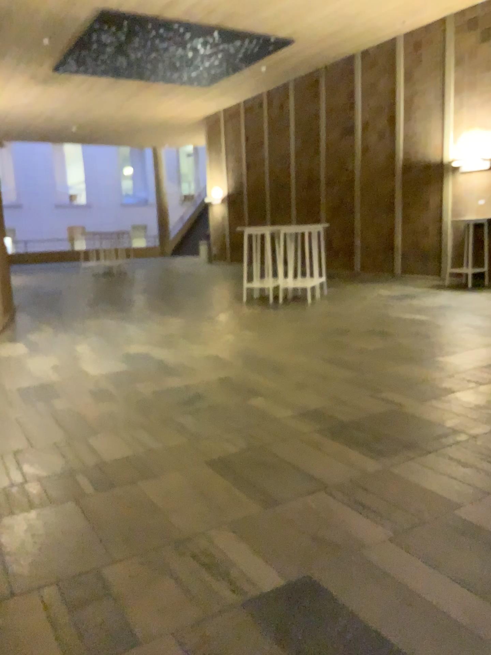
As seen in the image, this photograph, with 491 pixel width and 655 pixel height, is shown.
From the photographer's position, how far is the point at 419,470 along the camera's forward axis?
2.67 m

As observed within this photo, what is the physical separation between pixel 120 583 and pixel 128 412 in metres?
1.86

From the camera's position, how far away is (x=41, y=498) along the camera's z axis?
2.52 metres

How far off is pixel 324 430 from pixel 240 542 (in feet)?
4.08

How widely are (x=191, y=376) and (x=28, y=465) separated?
178cm

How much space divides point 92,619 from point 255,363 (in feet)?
10.3

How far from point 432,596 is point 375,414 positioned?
1724mm

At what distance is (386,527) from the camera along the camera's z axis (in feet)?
7.18

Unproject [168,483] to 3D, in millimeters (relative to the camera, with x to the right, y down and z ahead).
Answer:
(-362, 782, 2633)

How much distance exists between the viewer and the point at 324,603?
174cm

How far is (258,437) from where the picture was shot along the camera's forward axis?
10.4ft

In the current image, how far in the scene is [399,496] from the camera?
243 cm

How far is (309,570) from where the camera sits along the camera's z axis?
6.31ft

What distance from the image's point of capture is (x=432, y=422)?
3271 mm

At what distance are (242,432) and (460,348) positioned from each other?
251 centimetres

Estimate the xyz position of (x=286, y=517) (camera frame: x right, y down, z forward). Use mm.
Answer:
(175, 820, 2293)

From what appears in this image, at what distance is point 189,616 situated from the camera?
173cm

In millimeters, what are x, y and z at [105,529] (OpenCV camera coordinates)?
(-570, 854, 2244)
